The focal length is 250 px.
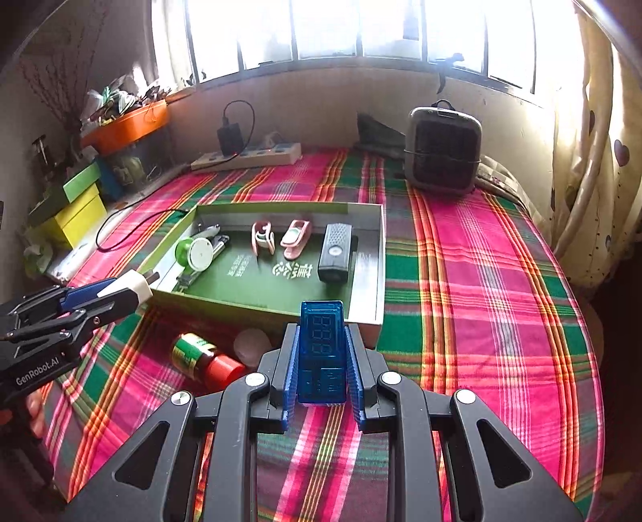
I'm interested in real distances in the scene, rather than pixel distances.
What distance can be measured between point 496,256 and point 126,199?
775 millimetres

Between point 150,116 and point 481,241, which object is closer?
point 481,241

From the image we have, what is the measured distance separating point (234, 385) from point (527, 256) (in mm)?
343

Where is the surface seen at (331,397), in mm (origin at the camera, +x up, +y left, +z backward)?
(-60, -5, -105)

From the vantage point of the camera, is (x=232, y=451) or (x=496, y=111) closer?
(x=232, y=451)

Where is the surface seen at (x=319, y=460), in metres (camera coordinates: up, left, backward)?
(-0.122, 0.000, -0.124)

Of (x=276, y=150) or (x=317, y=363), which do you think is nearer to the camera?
(x=317, y=363)

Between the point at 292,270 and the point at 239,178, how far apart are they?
292 millimetres

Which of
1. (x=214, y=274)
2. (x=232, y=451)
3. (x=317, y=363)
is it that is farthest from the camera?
(x=214, y=274)

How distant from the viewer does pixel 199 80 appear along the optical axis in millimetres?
451

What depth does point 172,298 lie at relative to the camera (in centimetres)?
19.2

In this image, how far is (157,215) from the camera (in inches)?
14.66

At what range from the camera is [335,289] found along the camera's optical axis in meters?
0.224

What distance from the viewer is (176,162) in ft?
1.991

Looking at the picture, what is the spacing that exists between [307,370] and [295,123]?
547 millimetres

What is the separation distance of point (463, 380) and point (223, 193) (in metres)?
0.421

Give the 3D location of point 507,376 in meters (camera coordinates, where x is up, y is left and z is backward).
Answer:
(-0.087, -0.152, -0.143)

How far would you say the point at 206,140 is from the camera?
55.7 centimetres

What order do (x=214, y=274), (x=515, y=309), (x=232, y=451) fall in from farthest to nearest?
(x=214, y=274) → (x=515, y=309) → (x=232, y=451)

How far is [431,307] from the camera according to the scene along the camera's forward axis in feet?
0.657

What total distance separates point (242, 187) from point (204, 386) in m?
0.334

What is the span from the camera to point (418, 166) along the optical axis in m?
0.325

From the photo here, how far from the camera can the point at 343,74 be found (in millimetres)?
401
